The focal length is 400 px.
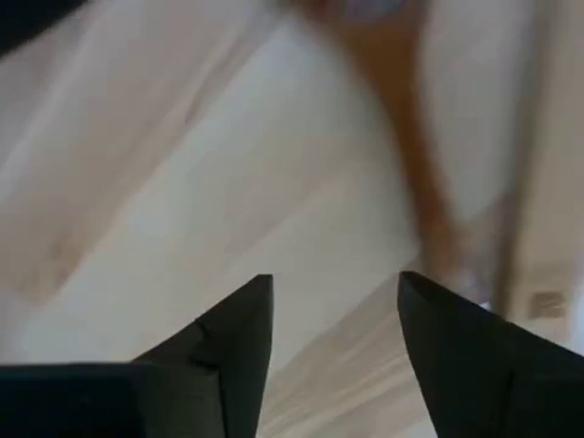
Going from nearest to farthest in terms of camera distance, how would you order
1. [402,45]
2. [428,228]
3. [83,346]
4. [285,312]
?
[402,45], [428,228], [285,312], [83,346]

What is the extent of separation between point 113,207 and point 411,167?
108 mm

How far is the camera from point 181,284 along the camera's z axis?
0.16m

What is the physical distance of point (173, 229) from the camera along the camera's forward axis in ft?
0.49

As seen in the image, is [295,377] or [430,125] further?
[295,377]

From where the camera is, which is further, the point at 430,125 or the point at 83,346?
the point at 83,346

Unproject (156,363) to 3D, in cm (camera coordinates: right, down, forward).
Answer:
(-2.1, 2.2, 6.1)

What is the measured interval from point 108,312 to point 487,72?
0.556ft

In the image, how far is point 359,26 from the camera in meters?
0.11

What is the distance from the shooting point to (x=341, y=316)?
15.6 centimetres

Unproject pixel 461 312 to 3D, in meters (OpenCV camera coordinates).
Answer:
(0.034, 0.019, 0.077)

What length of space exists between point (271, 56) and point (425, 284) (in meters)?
0.08

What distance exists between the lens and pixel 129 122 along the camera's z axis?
0.13 metres

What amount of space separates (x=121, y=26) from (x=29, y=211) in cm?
8.2

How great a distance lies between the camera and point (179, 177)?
140mm

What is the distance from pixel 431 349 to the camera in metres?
0.08

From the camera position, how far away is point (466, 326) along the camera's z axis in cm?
7.2

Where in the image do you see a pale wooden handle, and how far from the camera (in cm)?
[533,158], 12.0 cm
